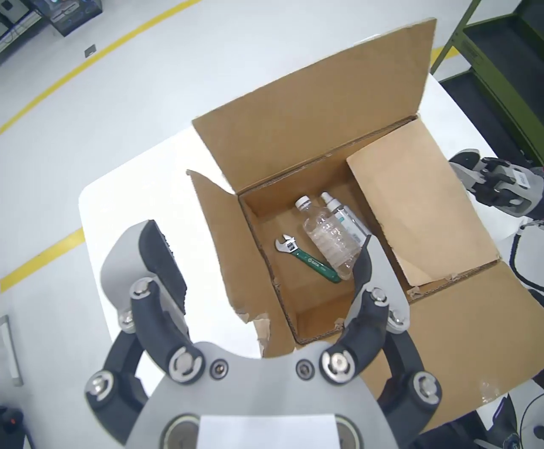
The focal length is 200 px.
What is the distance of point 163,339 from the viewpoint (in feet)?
0.202

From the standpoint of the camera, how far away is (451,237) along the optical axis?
264 millimetres

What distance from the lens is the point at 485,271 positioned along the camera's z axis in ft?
0.726

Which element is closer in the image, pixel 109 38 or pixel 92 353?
pixel 92 353

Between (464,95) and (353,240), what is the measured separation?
1147 mm

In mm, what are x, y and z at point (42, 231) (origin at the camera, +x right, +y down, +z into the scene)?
(-1518, 34, 1288)

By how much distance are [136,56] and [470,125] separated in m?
2.106

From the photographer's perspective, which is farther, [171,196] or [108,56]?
[108,56]

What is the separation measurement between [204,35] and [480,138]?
5.996ft

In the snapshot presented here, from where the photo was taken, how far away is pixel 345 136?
0.286 metres

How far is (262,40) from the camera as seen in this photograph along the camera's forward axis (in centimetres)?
133.1

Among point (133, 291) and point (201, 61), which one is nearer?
point (133, 291)

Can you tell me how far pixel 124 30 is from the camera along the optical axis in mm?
1561

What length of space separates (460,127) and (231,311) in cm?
67.4

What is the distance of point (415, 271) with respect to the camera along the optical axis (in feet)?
0.923

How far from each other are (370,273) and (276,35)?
5.968ft

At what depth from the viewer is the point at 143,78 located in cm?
141.2

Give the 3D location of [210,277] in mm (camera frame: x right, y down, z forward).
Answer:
(-123, 115, 463)

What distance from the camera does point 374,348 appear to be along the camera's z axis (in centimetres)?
6.6

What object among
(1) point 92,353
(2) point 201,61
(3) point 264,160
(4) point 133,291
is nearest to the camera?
(4) point 133,291

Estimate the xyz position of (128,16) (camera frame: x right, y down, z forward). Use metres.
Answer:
(-1.191, -1.855, 1.594)

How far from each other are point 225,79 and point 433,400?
164.8cm

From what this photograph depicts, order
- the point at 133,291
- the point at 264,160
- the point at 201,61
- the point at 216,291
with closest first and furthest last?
1. the point at 133,291
2. the point at 264,160
3. the point at 216,291
4. the point at 201,61
